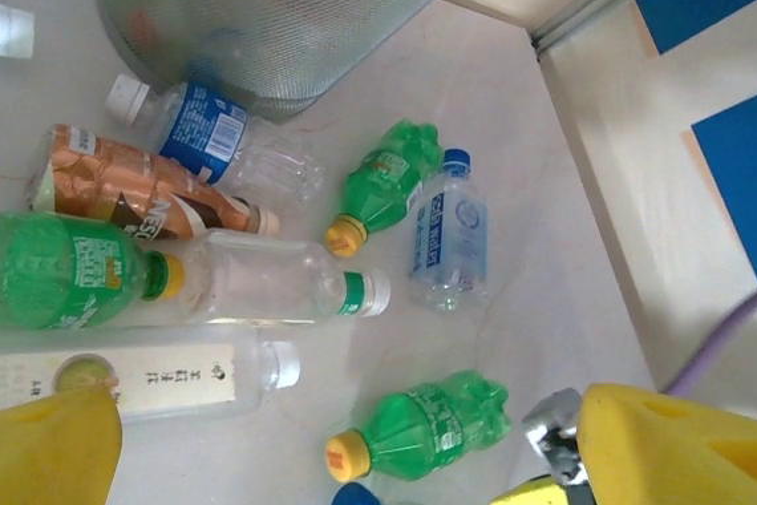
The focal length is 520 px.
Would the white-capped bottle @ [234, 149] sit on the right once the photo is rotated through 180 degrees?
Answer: yes
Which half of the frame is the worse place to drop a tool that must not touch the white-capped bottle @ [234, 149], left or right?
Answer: left
